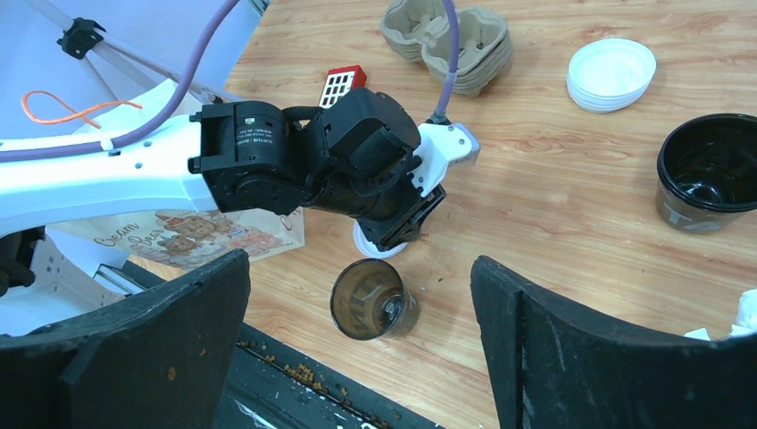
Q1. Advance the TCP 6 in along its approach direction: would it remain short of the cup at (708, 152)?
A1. yes

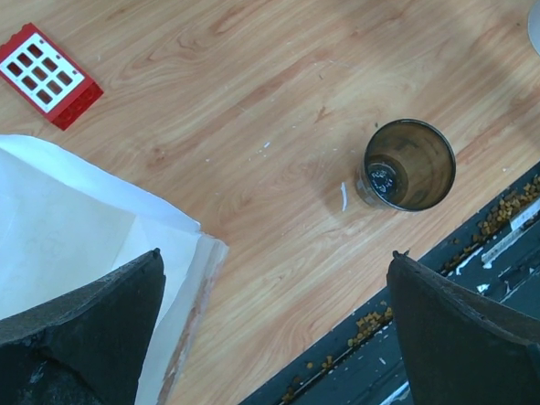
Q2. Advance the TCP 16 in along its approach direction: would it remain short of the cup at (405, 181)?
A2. no

